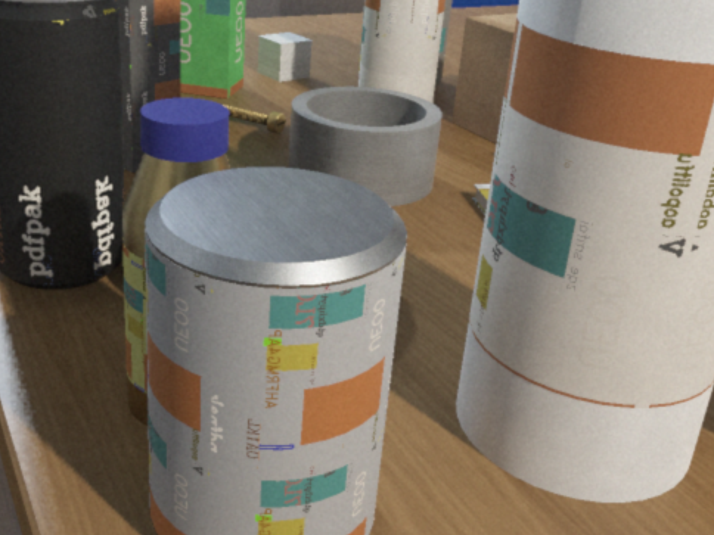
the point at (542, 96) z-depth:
10.7 in
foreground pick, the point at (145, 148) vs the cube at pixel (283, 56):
the point at (145, 148)
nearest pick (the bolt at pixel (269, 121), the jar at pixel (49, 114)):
the jar
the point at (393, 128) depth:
20.3 in
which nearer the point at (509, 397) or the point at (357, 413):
the point at (357, 413)
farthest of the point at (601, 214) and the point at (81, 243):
the point at (81, 243)
